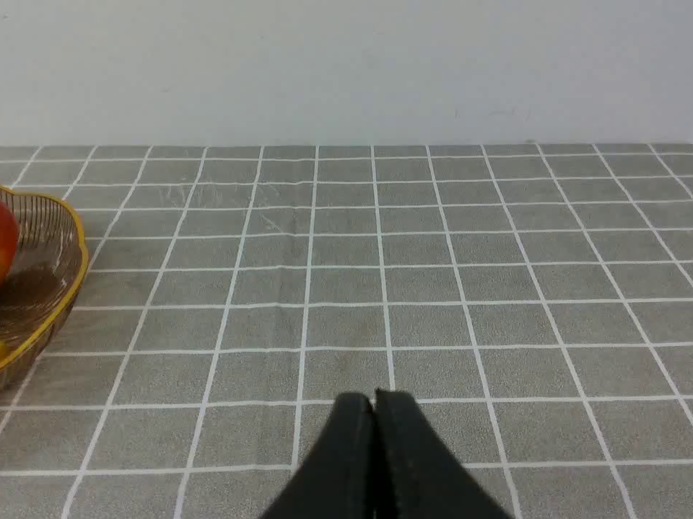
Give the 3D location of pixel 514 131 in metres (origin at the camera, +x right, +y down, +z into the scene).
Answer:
(0.148, -0.113, 0.579)

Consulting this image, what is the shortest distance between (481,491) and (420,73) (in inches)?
19.74

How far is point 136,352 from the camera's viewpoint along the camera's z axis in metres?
0.366

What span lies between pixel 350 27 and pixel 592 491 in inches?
15.12

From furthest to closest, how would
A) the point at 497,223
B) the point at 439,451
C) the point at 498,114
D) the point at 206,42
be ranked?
the point at 498,114 > the point at 206,42 > the point at 497,223 > the point at 439,451

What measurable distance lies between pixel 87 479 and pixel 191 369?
0.257ft

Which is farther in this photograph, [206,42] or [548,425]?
[206,42]

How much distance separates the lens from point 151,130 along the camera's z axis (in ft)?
1.905

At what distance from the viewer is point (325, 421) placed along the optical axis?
12.78 inches

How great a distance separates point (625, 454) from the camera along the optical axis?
0.308m

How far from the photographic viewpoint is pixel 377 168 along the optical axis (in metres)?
0.550

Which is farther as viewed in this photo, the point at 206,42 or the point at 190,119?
the point at 190,119

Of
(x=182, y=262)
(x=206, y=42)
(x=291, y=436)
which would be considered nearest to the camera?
(x=291, y=436)

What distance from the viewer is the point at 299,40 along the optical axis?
0.529 meters

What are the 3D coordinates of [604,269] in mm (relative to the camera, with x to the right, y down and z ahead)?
(169, 7, 428)

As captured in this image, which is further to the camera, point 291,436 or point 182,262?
point 182,262

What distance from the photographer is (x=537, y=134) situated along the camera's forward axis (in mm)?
581

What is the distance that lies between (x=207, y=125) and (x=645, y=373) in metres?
0.403

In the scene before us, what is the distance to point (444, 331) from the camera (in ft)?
1.247

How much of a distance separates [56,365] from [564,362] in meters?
0.277

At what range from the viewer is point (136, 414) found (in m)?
0.329

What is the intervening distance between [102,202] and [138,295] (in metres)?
0.129

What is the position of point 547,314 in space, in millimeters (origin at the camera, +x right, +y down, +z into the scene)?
(121, 33, 392)
